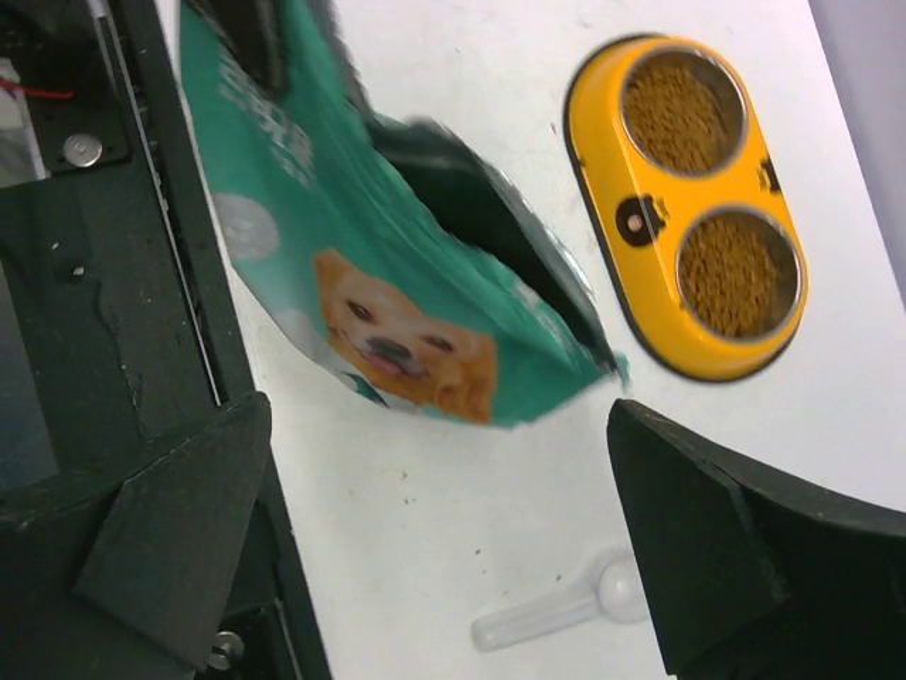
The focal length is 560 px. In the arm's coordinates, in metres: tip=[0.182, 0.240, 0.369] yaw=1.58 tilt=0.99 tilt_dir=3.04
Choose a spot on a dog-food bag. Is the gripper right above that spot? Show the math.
Dog-food bag: pixel (401, 262)
Going straight down, the gripper lands at: (389, 403)
Offset right in the picture ≈ -0.007 m (as if seen from straight overhead; perspective puts the point's pixel right of the landing spot)
Offset up in the picture ≈ 0.049 m
Picture right, in the arm's axes = (cos(yaw), sin(yaw)) = (cos(1.58), sin(1.58)) = (-0.009, 1.000)
Picture up, in the arm's axes = (-sin(yaw), cos(yaw)) = (-1.000, -0.009)
Move = offset right × picture right + offset up × picture up = -0.007 × (-0.009, 1.000) + 0.049 × (-1.000, -0.009) = (-0.049, -0.007) m
Target = tip + move = (0.182, 0.240) + (-0.049, -0.007) = (0.133, 0.233) m
Distance to move = √((-0.049)² + (-0.007)²) = 0.049 m
Lined up (within 0.02 m)? 0.049 ≥ 0.02, so no
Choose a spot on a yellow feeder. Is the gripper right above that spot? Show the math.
Yellow feeder: pixel (646, 206)
Going straight down, the gripper lands at: (389, 403)
Offset right in the picture ≈ 0.251 m
Offset up in the picture ≈ 0.187 m
Picture right, in the arm's axes = (cos(yaw), sin(yaw)) = (cos(1.58), sin(1.58)) = (-0.009, 1.000)
Picture up, in the arm's axes = (-sin(yaw), cos(yaw)) = (-1.000, -0.009)
Move = offset right × picture right + offset up × picture up = 0.251 × (-0.009, 1.000) + 0.187 × (-1.000, -0.009) = (-0.189, 0.249) m
Target = tip + move = (0.182, 0.240) + (-0.189, 0.249) = (-0.007, 0.489) m
Distance to move = √((-0.189)² + 0.249²) = 0.313 m
Lined up (within 0.02 m)? 0.313 ≥ 0.02, so no
